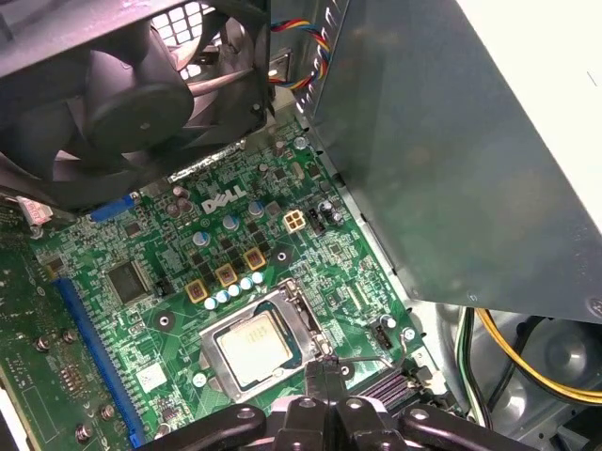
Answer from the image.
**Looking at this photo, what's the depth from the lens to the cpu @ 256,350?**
20.6 centimetres

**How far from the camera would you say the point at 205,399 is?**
20.5 centimetres

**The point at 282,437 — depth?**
8.7 centimetres

